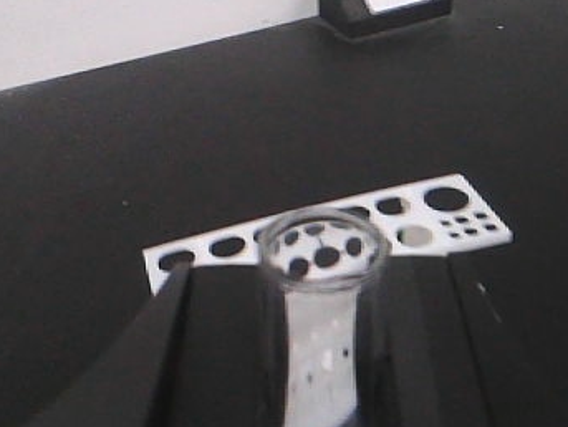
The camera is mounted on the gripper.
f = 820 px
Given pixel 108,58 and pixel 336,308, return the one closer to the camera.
In the comparison between pixel 108,58 and pixel 336,308, the closer to the camera is pixel 336,308.
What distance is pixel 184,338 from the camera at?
The camera sees pixel 184,338 at a depth of 101 mm.
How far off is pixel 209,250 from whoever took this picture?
By my estimate, pixel 209,250 is 524 mm from the camera.
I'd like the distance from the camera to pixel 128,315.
By my estimate, pixel 128,315 is 609 mm from the camera.
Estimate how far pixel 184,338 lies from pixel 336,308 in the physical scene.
As the crow flies, pixel 336,308 to pixel 184,338 is 21 mm.
